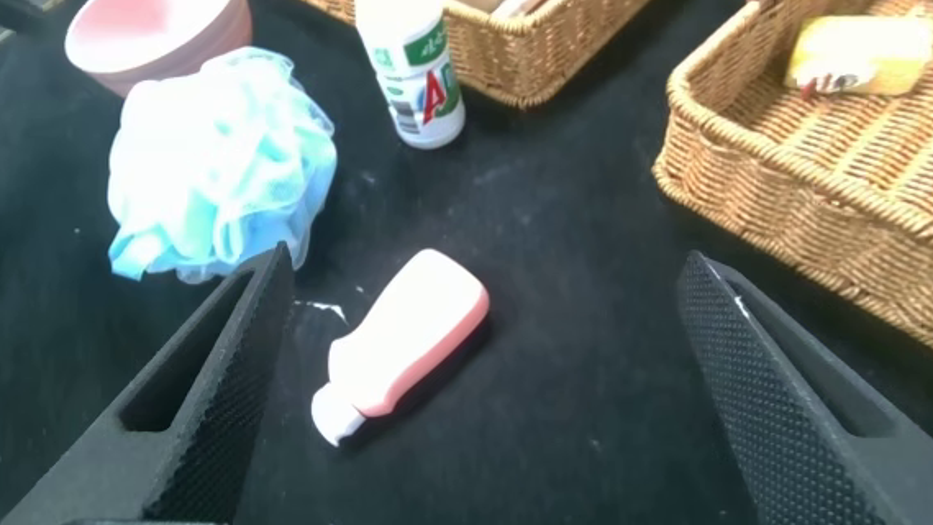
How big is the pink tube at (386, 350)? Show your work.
Actual span ≈ 11.5 cm
Edge pixels: (315, 422), (465, 271)
Span in pixels = √((465 − 315)² + (422 − 271)²) = 213 px
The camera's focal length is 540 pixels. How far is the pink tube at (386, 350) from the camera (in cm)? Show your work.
Depth = focal length × actual span / span in pixels = 540 × 11.5 / 213 = 29.2 cm
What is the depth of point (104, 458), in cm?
7.3
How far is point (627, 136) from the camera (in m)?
0.35
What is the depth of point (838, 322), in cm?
26.5
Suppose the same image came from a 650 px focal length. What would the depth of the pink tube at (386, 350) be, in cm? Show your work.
Depth = focal length × actual span / span in pixels = 650 × 11.5 / 213 = 35.1 cm
